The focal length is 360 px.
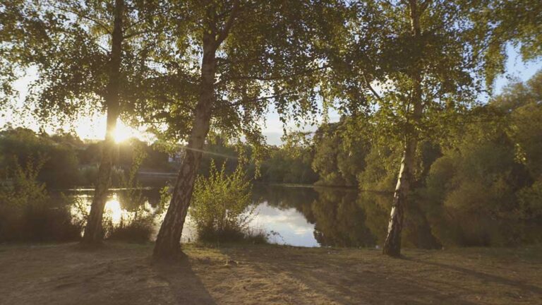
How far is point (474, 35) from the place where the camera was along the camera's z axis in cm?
991

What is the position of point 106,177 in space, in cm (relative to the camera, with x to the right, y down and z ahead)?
(-507, 77, 1112)

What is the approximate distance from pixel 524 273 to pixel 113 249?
11.1m

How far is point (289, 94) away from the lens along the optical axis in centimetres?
935

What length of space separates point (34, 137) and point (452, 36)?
13.1 meters

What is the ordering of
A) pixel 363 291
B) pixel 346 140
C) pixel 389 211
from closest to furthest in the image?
pixel 363 291 < pixel 346 140 < pixel 389 211

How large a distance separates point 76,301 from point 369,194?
51653 millimetres

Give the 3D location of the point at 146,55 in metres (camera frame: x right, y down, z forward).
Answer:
(-3.41, -2.66, 9.89)

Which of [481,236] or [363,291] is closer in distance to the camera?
[363,291]

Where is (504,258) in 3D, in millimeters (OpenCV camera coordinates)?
(7146, 3223, 11039)

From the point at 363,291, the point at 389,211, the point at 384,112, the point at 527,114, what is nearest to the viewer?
the point at 363,291

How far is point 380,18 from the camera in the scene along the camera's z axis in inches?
435

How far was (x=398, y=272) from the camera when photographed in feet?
28.1

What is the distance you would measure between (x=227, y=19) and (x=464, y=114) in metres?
7.03

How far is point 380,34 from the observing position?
10.3 metres

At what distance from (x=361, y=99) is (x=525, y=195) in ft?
91.3

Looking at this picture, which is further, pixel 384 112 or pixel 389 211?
pixel 389 211

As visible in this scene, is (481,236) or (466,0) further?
(481,236)

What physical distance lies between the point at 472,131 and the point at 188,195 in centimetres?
882

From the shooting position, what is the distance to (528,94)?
35.2m

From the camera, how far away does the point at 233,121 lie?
10.9m

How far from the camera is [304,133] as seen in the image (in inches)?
459

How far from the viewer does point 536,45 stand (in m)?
9.94
